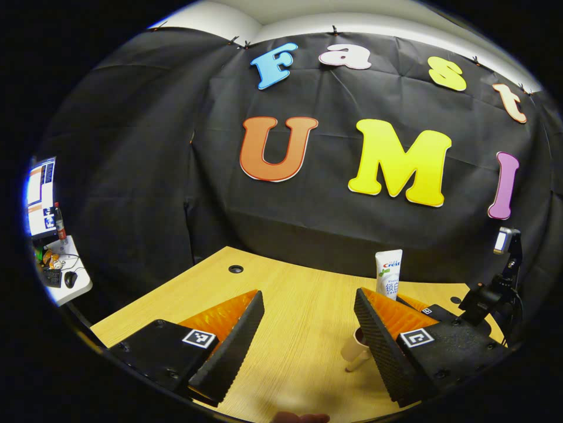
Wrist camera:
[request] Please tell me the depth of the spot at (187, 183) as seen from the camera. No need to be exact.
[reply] Around 69 cm.
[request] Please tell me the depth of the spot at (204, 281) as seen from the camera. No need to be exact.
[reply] Around 49 cm.
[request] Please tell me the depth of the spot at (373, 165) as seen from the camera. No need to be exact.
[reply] Around 53 cm.
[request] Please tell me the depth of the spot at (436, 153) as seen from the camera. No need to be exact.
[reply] Around 44 cm.
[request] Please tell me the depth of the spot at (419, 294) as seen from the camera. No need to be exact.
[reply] Around 46 cm.
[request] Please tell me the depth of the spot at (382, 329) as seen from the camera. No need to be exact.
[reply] Around 7 cm.
